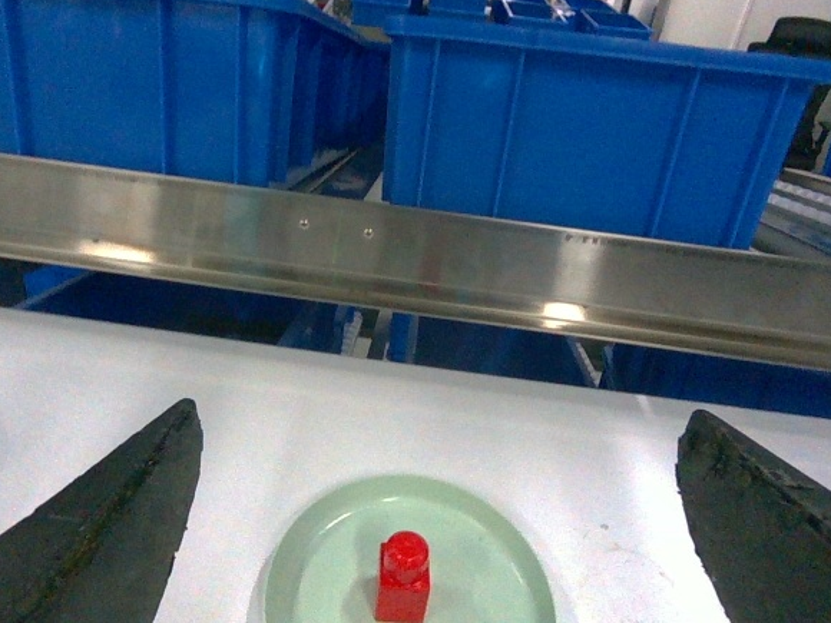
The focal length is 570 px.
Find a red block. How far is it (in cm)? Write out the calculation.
Pixel: (401, 600)
Edge pixels: (379, 575), (429, 579)
Apparent span = sqrt((429 - 379)**2 + (579 - 575)**2) = 50 px
Actual span ~ 3.0 cm
Depth = focal length * actual span / apparent span = 570 * 3.0 / 50 = 34.2 cm
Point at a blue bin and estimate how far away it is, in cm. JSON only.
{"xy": [60, 63], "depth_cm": 47.4}
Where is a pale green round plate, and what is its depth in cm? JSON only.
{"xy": [487, 573], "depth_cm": 39.0}
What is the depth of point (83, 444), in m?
0.459
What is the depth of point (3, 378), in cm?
51.5
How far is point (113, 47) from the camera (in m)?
0.463
